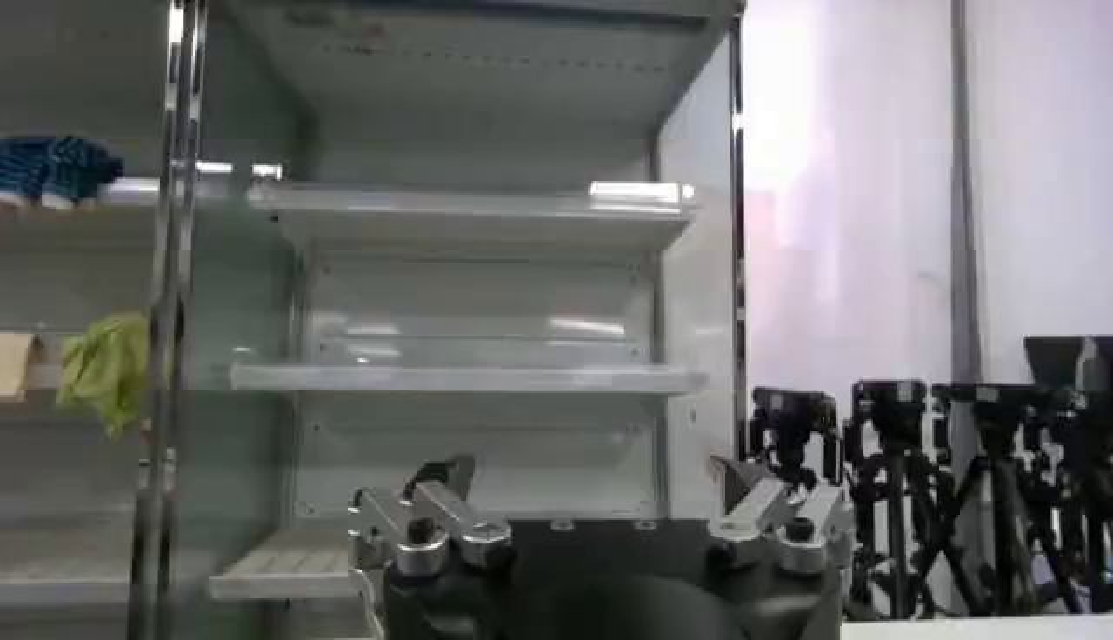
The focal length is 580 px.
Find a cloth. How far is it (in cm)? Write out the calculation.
Position in the image: (106, 353)
Opposite edges: (98, 416), (111, 318)
Span in the image = √((111 - 98)² + (416 - 318)²) = 99 px
True span ≈ 17.6 cm
Depth = focal length × true span / span in the image = 580 × 17.6 / 99 = 103.1 cm
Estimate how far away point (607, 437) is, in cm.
145.4
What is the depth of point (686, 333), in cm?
129.0
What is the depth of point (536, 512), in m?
1.418
